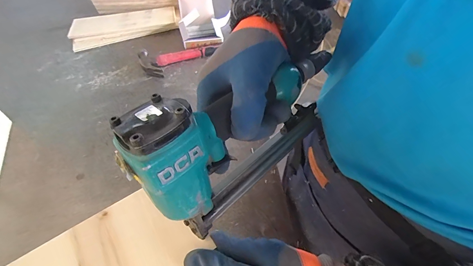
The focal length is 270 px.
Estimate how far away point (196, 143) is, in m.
0.25
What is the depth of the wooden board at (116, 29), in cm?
93.0
